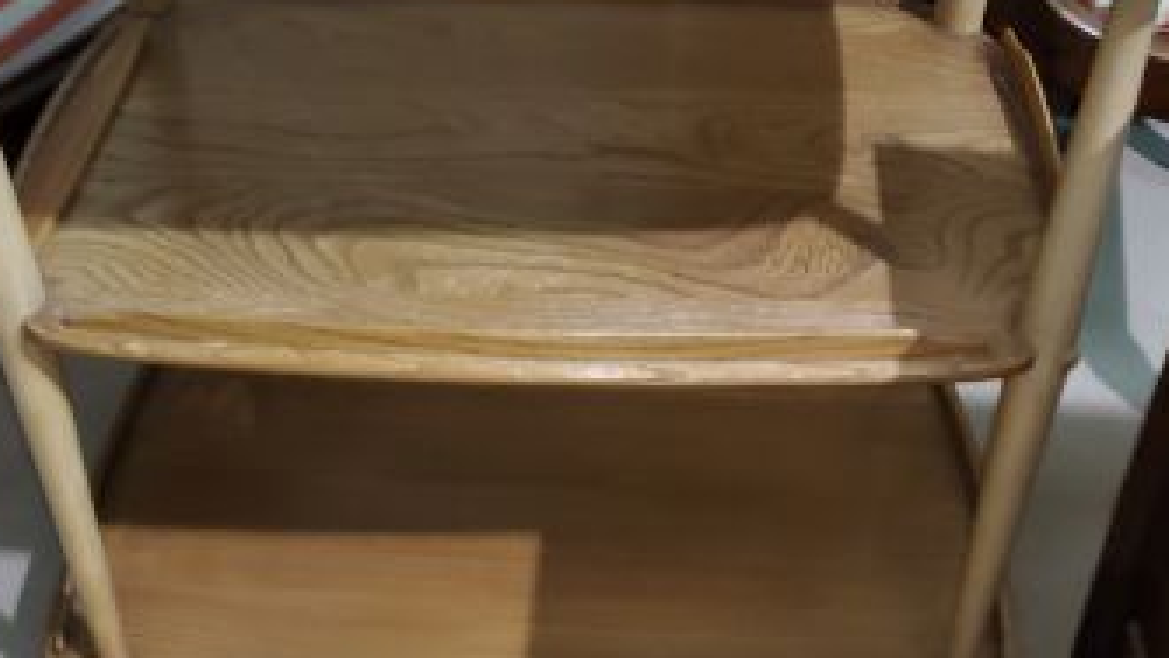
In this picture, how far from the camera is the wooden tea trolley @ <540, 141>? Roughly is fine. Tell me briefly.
Approximately 1.5 m.
